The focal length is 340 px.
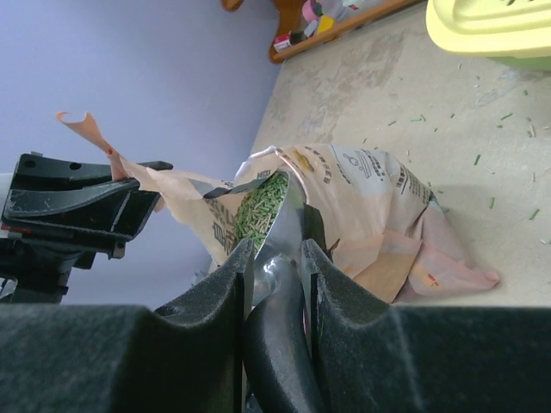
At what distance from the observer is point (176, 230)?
0.774 meters

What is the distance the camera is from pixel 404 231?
0.269m

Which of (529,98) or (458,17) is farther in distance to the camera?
(529,98)

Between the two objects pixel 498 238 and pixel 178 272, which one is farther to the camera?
pixel 178 272

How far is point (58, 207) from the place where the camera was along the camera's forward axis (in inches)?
10.40

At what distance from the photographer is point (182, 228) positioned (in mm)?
777

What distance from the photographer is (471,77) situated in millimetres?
332

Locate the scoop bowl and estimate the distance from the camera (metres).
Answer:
(288, 219), 0.176 metres

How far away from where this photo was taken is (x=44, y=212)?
261 millimetres

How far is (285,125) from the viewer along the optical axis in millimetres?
667

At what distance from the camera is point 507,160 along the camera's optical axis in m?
0.279

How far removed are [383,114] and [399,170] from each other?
187mm

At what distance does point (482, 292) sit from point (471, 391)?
0.925 feet

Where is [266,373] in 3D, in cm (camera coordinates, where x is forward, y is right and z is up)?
(9.2, -0.4, -4.5)

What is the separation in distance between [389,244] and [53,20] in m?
0.702

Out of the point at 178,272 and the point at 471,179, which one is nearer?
the point at 471,179

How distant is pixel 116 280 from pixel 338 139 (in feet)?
1.871

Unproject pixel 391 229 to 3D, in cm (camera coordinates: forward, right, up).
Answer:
(26.0, 8.5, -1.4)
